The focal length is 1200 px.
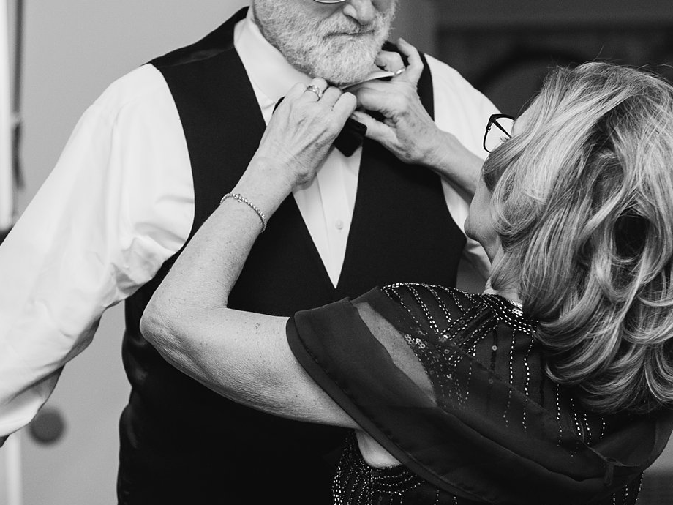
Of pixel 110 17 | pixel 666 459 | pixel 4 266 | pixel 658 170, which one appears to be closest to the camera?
pixel 658 170

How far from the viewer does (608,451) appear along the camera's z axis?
1.09m

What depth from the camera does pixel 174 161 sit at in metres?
1.40

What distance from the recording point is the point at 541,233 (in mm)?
1053

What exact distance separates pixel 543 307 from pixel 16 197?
1.98 m

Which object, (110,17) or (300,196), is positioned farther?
(110,17)

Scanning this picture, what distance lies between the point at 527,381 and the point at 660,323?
0.13 m

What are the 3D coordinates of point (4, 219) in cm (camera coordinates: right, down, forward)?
(-79, -8, 287)

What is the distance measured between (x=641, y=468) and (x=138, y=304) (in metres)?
0.64

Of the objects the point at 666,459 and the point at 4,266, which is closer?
the point at 4,266

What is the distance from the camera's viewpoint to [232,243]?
1169 mm

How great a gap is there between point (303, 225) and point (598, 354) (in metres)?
0.46

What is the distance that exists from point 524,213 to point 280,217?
408mm

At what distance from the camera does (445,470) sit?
104 cm

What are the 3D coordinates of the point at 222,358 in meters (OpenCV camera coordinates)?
(-0.10, 0.10, 1.09)

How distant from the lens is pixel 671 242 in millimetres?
1039

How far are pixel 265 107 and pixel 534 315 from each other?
53cm

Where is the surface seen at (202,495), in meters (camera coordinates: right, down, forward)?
(-0.16, 0.29, 1.43)

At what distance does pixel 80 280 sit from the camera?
1359 millimetres

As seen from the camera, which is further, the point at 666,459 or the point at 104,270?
the point at 666,459

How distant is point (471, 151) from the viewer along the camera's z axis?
1529 mm

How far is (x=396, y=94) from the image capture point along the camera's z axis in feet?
4.63

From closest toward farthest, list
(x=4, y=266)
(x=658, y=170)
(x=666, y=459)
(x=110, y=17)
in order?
1. (x=658, y=170)
2. (x=4, y=266)
3. (x=110, y=17)
4. (x=666, y=459)
